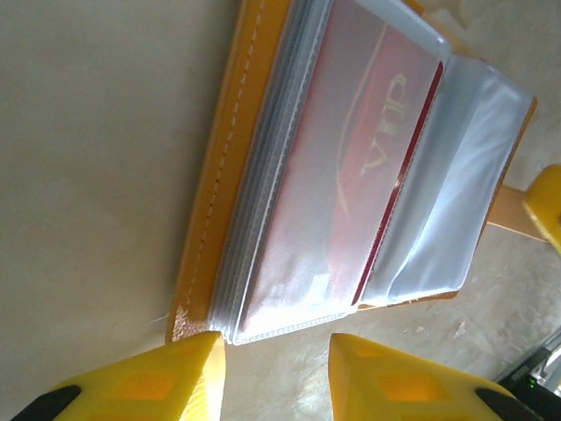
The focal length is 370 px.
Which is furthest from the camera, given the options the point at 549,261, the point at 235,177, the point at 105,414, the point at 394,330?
the point at 549,261

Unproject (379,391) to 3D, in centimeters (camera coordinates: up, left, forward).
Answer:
(-3.2, -1.7, 6.3)

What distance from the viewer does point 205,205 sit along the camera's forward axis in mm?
84

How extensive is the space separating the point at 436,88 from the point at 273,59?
0.06 m

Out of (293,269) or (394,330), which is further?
(394,330)

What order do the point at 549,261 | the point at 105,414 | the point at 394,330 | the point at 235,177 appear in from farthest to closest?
1. the point at 549,261
2. the point at 394,330
3. the point at 235,177
4. the point at 105,414

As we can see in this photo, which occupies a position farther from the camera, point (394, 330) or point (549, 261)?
point (549, 261)

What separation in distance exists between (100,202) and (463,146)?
0.12m

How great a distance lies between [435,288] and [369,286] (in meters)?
0.05

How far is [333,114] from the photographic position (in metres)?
0.09

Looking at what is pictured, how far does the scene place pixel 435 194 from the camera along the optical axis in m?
0.14

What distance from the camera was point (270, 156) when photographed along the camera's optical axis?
0.08 metres

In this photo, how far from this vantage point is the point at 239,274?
8.9cm

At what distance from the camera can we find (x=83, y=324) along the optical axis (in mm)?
82

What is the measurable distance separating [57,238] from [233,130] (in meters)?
0.04

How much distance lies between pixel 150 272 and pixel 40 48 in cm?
5.1

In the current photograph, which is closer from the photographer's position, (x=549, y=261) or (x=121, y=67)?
(x=121, y=67)

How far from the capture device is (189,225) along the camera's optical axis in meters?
0.09

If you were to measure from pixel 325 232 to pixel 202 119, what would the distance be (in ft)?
0.15

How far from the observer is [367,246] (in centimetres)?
12.0

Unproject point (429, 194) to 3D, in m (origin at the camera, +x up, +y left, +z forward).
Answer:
(0.006, -0.054, 0.134)

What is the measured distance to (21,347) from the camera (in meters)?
0.07

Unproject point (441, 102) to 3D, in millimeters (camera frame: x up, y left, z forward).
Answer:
(36, -54, 124)
